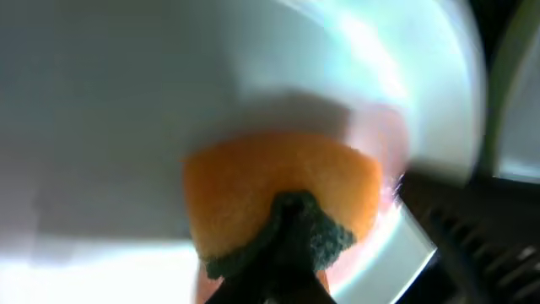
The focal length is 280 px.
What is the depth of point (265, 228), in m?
0.086
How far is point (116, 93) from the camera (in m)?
0.068
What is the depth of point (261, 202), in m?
0.086
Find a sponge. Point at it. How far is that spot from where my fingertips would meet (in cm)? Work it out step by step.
Where the fingertips would meet: pixel (269, 249), depth ≈ 9.5 cm
Sponge: pixel (263, 165), depth ≈ 8.6 cm
Forward = object depth − fingertip depth = 8.6 − 9.5 = -0.9 cm
Right of the fingertips ≈ -0.2 cm
Down from the fingertips ≈ -3.0 cm
Straight-line distance = √(forward² + right² + down²) = √((-0.9)² + (-0.2)² + (-3.0)²) = 3.1 cm
